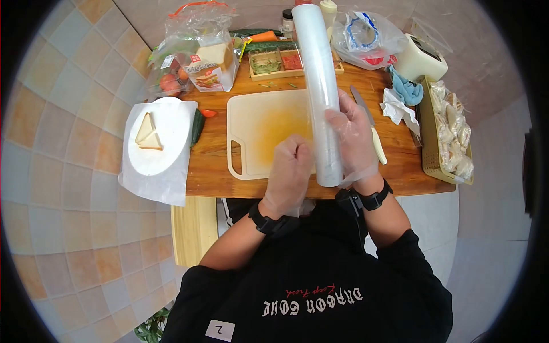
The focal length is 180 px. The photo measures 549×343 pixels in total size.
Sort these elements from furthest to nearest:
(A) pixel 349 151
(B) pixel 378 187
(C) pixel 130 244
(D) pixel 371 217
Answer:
(C) pixel 130 244
(D) pixel 371 217
(B) pixel 378 187
(A) pixel 349 151

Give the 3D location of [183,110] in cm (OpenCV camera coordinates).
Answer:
(-24.7, -18.2, 45.2)

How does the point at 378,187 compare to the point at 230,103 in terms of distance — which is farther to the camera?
the point at 230,103

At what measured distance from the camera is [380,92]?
44.5 centimetres

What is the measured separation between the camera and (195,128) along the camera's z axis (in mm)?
442

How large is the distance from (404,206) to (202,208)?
1.375 metres

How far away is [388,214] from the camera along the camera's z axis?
286 mm

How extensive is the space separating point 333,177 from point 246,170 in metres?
0.221

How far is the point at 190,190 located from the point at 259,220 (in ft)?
0.760

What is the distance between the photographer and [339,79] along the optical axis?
1.542ft

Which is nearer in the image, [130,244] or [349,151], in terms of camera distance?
[349,151]

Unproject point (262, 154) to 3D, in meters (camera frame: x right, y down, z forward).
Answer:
(-0.012, -0.046, 0.432)

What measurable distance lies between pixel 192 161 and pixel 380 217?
47.3 cm

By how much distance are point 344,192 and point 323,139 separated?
114 millimetres

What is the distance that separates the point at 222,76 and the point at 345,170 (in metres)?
0.390

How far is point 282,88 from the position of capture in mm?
462

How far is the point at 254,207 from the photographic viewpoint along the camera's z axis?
1.093ft

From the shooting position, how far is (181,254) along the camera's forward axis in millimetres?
689

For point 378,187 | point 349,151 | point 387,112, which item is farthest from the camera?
point 387,112

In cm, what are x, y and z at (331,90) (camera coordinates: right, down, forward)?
(9.5, -12.4, 23.1)

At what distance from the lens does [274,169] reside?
0.303 metres

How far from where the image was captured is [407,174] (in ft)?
1.310

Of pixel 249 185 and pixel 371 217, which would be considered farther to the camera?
pixel 249 185
